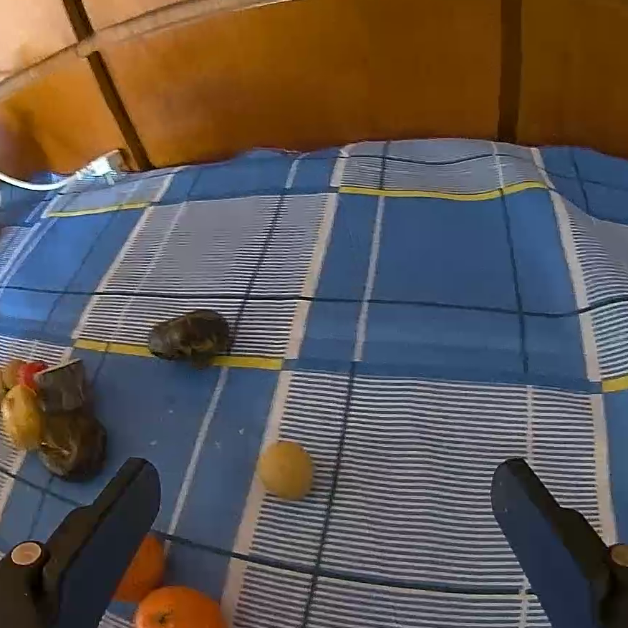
Q: The varnished wood panelling at pixel x=319, y=71 is where the round yellow fruit at pixel x=283, y=469 needs to go. Does it have to move closer to the camera or farther from the camera?
A: farther
Q: To reach the varnished wood panelling at pixel x=319, y=71, which vertical direction in the picture must the round yellow fruit at pixel x=283, y=469 travel?
A: up
Q: Can you confirm whether the round yellow fruit at pixel x=283, y=469 is wider than 0.01 m? Reply YES or NO.
A: YES
